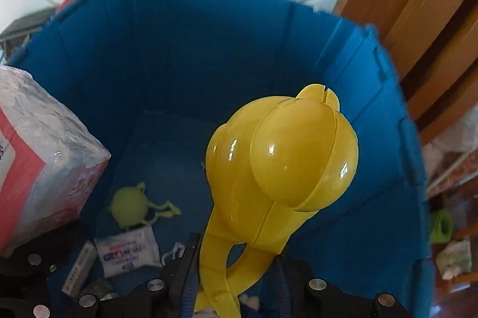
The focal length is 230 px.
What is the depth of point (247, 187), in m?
0.082
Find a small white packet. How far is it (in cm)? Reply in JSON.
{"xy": [127, 254], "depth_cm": 33.2}
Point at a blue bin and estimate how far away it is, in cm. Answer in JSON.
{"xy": [374, 155], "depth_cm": 19.1}
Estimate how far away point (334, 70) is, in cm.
29.6
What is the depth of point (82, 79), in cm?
24.2
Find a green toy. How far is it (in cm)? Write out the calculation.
Location: (131, 208)
Edges: (136, 184), (148, 225)
Span in pixels = sqrt((148 - 136)**2 + (225 - 184)**2) = 43 px
Real span ~ 6.9 cm
Depth = focal length * real span / span in pixels = 230 * 6.9 / 43 = 36.9 cm
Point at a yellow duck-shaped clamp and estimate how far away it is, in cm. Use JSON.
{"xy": [279, 178], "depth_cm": 7.2}
